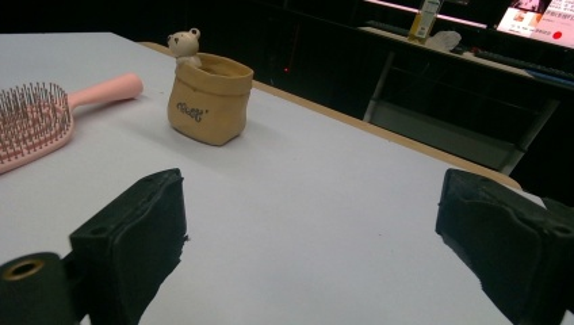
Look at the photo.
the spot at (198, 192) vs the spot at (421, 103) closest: spot at (198, 192)
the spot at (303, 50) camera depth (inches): 73.3
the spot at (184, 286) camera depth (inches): 6.8
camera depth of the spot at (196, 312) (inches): 6.4
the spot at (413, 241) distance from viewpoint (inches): 10.0
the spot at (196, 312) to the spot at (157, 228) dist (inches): 4.4
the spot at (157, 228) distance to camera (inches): 2.9
